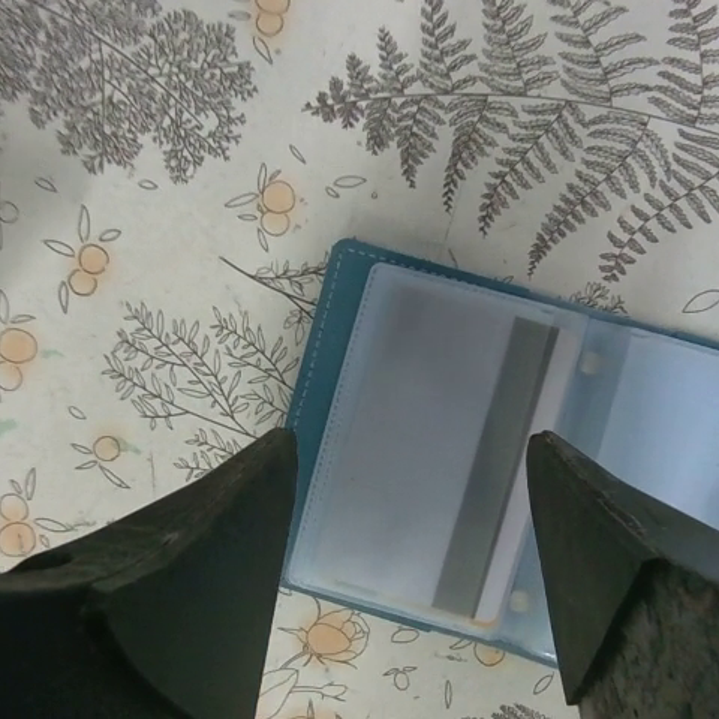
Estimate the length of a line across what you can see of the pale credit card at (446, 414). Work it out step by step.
Actual size: about 9.4 cm
Edges: (396, 610), (479, 290)
Size in the image = sqrt((479 - 396)^2 + (610 - 290)^2) = 331 px
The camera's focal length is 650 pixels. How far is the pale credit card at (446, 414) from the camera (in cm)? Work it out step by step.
Distance from the camera = focal length * actual size / size in the image = 650 * 9.4 / 331 = 18.5 cm
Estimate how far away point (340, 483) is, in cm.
18.4
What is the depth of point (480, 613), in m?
0.183
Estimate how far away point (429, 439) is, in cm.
18.3
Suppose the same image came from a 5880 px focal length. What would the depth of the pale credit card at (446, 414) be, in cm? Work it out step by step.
Distance from the camera = focal length * actual size / size in the image = 5880 * 9.4 / 331 = 167.0 cm
